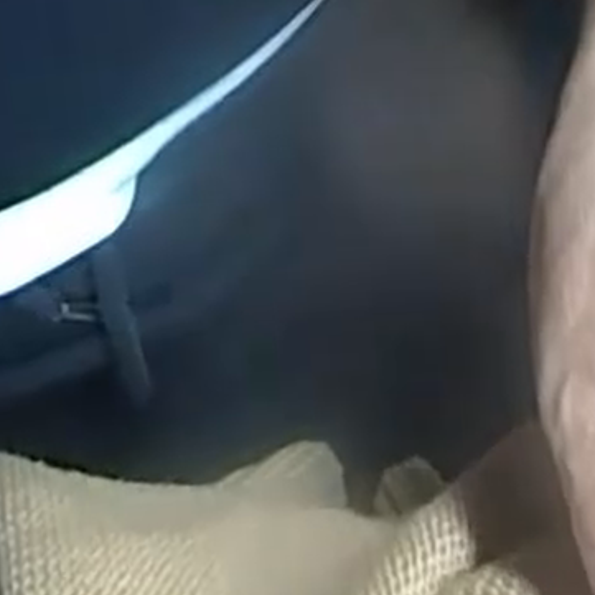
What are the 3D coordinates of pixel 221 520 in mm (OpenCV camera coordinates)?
(-14, 42, 245)

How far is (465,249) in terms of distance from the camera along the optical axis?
12.52 inches

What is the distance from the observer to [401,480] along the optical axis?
327 mm

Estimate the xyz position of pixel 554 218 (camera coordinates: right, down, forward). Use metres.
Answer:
(0.040, -0.012, 0.201)

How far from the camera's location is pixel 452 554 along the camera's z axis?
224 millimetres

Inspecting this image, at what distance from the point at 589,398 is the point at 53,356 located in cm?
15.6

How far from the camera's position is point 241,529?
0.802 feet

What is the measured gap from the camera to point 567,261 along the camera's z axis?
0.195 meters

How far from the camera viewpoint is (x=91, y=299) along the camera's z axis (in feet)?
0.934

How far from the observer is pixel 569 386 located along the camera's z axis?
187 mm

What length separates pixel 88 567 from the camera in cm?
22.6

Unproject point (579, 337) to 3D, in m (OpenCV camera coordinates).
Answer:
(0.041, 0.006, 0.189)

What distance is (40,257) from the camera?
0.269 m
